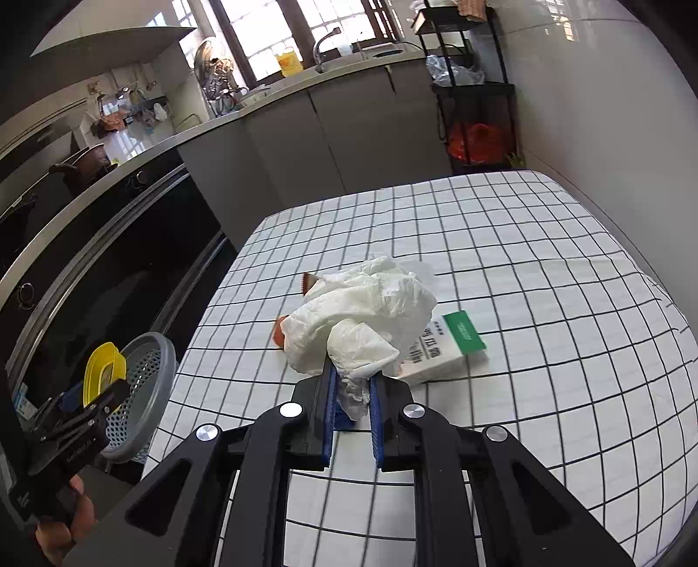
Less than 3.1 in between the lens and the crumpled white tissue at 361,314? (Y/N) N.
Give me the depth of the spot at 276,363. I need it in inches. Roughly 11.8 in.
What is the distance between the camera and the spot at 347,434 (inches)? Roughly 8.5 in.
How much more depth does the spot at 260,372 have than the spot at 324,457 (inches)? Roughly 9.3 in.
